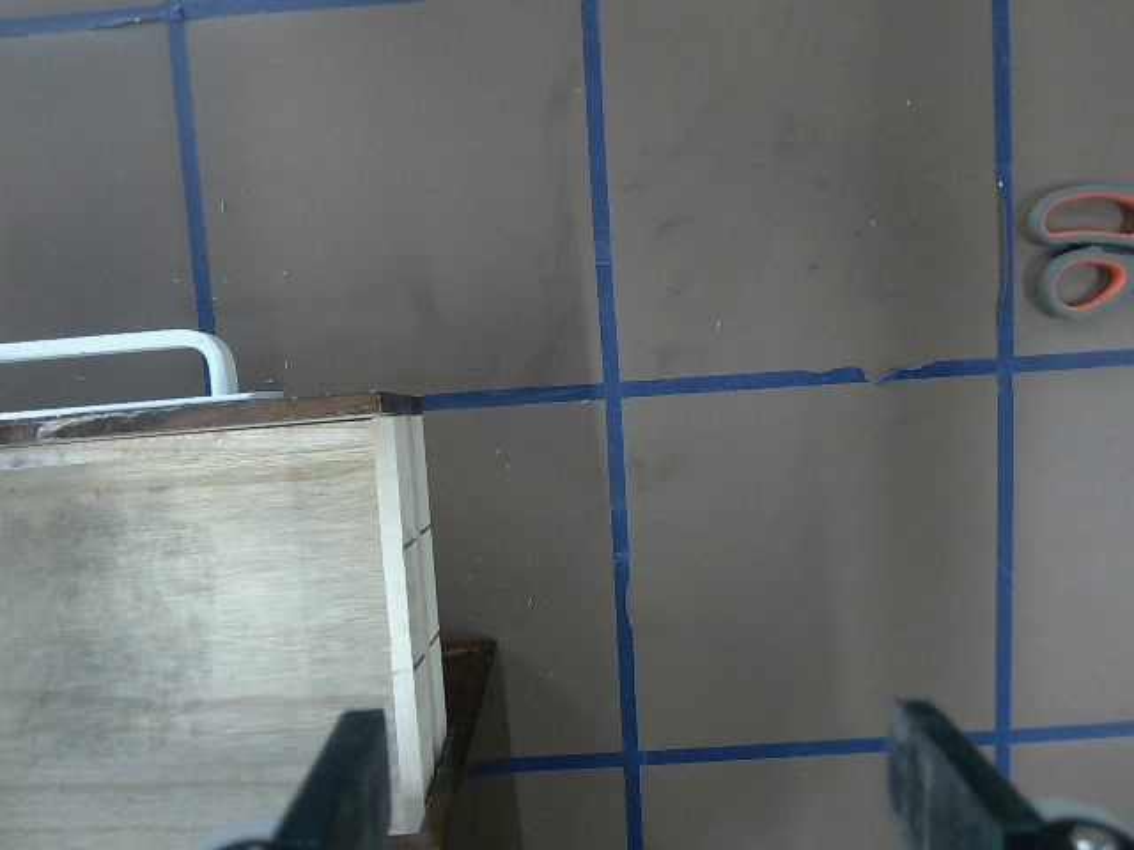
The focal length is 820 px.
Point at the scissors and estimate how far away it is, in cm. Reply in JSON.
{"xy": [1101, 248], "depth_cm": 48.2}
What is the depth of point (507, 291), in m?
0.49
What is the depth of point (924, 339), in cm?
49.6
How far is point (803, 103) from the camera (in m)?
0.48
